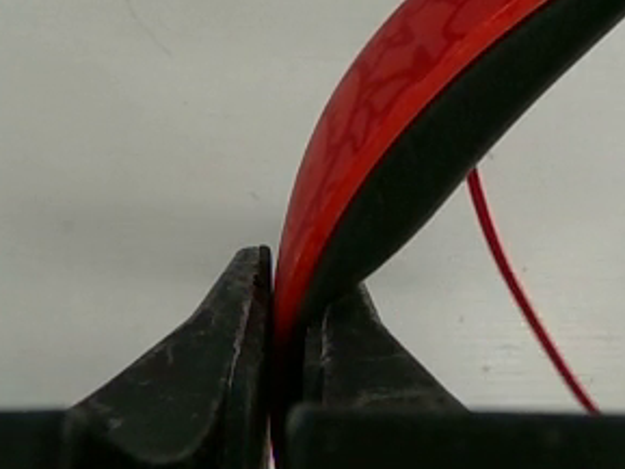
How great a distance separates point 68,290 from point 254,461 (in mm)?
337

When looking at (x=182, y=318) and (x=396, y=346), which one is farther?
(x=182, y=318)

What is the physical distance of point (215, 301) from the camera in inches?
4.70

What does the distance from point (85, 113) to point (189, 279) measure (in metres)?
0.099

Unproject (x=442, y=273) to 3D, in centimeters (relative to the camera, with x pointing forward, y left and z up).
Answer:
(43.6, -6.7, -1.9)

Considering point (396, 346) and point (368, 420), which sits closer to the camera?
point (368, 420)

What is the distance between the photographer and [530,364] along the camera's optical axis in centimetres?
43.4

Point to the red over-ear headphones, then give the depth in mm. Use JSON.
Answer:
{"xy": [524, 18], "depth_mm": 93}

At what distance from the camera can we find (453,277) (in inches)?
17.19

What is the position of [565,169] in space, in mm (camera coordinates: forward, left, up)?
(452, -136, 35)

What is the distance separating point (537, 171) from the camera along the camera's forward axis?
1.476 feet

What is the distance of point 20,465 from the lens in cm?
3.7

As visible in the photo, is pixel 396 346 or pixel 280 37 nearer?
pixel 396 346

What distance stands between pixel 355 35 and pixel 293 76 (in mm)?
42

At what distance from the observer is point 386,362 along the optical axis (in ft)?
0.314

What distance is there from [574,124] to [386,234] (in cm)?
37.6

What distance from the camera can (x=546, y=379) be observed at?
434mm

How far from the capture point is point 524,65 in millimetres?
99
